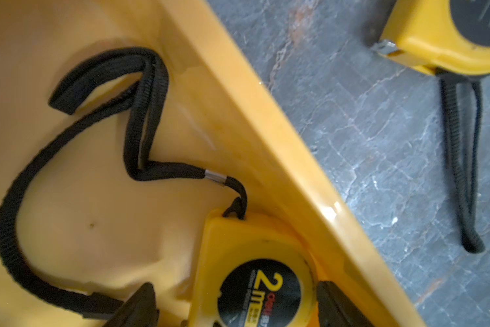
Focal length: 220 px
1. camera to the small tape measure at (459, 28) distance pls
Answer in cm.
8.7 centimeters
2. camera to the strap at (142, 99) distance pls
Answer in cm.
8.9 centimeters
3. Need to align with the small tape measure at (459, 28): what's my horizontal and vertical correction (cm)?
right 9.0 centimeters and up 9.7 centimeters
4. By how much, and which way, is the strap at (142, 99) off to the side of the gripper (cm)?
left 3.7 centimeters
